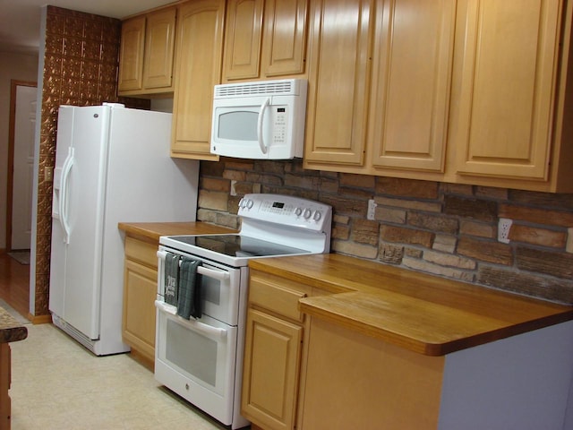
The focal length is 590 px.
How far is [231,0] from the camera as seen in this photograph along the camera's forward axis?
11.4ft

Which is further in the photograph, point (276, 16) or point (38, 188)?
point (38, 188)

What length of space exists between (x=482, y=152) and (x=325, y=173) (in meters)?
1.19

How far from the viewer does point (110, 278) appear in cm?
386

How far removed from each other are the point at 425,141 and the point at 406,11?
563mm

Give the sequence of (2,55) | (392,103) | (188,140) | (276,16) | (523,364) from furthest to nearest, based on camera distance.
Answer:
(2,55), (188,140), (276,16), (392,103), (523,364)

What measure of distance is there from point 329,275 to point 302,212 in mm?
796

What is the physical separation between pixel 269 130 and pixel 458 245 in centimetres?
112

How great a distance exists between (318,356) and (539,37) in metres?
1.33

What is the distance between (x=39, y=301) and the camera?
4.42 meters

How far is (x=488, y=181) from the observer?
221 centimetres

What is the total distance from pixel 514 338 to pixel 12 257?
20.1 ft

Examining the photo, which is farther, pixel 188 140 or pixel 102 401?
pixel 188 140

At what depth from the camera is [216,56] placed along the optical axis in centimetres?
355

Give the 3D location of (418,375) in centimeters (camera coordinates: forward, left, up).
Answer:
(174, -39, -47)

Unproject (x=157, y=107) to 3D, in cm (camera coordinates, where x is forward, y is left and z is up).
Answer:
(470, 103, 86)

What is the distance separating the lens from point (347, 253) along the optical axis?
3.15 m

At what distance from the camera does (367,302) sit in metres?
2.10

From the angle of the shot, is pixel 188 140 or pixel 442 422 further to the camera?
pixel 188 140

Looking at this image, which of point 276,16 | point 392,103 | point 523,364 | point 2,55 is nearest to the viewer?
point 523,364

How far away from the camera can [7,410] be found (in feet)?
5.09

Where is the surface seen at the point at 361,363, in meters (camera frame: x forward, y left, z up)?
(1.90, -0.24, -0.48)

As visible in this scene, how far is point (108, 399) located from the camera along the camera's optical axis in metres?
3.19
